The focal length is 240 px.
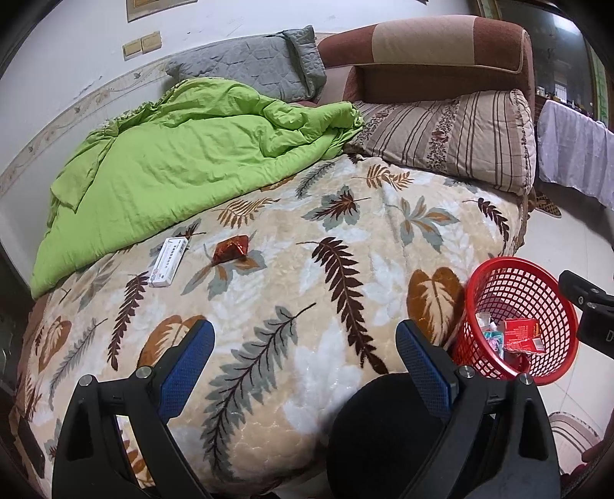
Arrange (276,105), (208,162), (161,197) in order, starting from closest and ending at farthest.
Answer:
(161,197)
(208,162)
(276,105)

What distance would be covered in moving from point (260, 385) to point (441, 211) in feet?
1.386

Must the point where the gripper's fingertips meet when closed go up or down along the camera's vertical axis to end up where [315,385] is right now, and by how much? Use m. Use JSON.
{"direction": "down", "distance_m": 0.098}

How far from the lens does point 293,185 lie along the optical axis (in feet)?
2.007

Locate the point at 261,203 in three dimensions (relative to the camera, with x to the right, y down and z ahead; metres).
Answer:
(-0.100, -0.117, 0.514)

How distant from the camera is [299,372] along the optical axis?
22.7 centimetres

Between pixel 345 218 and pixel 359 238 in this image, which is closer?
pixel 359 238

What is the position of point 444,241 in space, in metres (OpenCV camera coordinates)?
(0.228, -0.023, 0.340)

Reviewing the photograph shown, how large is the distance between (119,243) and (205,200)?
279mm

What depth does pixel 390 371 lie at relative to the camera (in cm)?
22.1

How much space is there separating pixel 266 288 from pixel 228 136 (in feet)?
1.911

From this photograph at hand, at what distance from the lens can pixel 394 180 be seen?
1.765 feet

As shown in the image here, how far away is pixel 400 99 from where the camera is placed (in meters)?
0.733

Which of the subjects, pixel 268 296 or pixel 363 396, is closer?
pixel 363 396

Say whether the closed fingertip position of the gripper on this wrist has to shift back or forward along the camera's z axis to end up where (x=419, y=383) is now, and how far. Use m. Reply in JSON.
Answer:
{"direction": "back", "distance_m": 0.049}

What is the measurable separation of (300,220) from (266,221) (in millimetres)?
67

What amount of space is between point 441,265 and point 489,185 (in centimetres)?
35.6

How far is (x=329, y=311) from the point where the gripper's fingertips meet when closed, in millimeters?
155

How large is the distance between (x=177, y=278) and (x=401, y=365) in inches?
15.13

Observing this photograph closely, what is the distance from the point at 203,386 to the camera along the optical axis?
0.218 m

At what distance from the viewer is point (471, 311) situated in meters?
0.225

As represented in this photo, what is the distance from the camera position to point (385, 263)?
0.323m

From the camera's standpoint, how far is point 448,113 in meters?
0.528

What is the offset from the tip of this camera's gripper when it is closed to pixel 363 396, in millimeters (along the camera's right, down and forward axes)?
(56, 100, 61)

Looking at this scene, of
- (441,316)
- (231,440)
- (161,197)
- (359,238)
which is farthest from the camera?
(161,197)

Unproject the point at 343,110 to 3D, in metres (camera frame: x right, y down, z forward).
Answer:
(0.117, -0.457, 0.637)

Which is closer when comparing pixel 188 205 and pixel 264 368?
pixel 264 368
